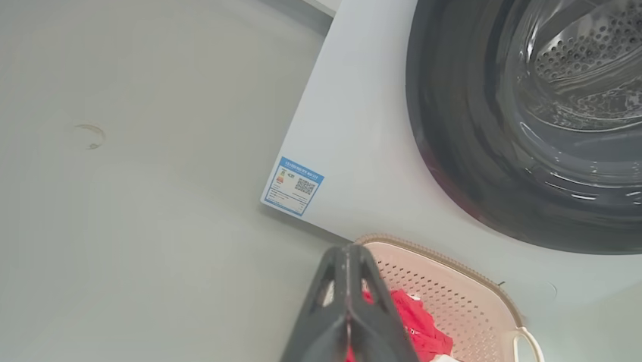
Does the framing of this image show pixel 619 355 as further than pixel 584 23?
Yes

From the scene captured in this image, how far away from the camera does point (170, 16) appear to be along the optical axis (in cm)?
92.7

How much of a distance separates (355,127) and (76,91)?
505 millimetres

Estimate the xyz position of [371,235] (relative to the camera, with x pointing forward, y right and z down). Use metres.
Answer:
(0.498, 0.069, 0.074)

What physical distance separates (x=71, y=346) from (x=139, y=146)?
333 millimetres

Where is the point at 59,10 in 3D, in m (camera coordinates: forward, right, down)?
(0.802, -0.508, -0.331)

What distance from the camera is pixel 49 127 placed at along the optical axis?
2.027 feet

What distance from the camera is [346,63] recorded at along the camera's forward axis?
426 mm

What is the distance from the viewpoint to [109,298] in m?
0.481

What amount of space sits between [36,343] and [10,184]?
0.234 meters

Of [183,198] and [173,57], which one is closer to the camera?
[183,198]

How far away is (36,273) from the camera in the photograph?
0.473 metres

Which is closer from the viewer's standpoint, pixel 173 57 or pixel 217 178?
pixel 217 178

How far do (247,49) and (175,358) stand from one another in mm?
727

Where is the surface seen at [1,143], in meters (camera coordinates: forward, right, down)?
(0.571, -0.457, -0.052)

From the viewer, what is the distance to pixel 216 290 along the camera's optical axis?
0.537 metres

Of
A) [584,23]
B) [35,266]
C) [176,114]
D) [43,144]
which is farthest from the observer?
[176,114]

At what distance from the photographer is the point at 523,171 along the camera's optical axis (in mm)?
423

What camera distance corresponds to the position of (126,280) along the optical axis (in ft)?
1.656

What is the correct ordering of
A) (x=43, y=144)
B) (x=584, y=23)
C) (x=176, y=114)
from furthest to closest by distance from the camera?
1. (x=176, y=114)
2. (x=43, y=144)
3. (x=584, y=23)

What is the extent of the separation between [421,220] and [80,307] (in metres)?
0.469

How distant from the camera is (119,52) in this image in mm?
785

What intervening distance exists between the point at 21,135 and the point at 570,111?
2.471 ft
